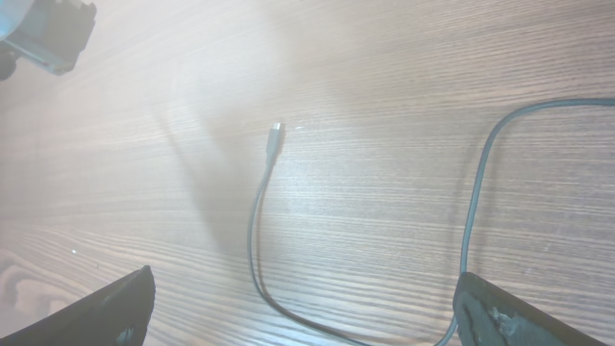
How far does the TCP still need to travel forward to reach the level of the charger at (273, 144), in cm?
20.5 cm
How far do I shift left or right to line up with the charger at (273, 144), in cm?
left: 3.0 cm
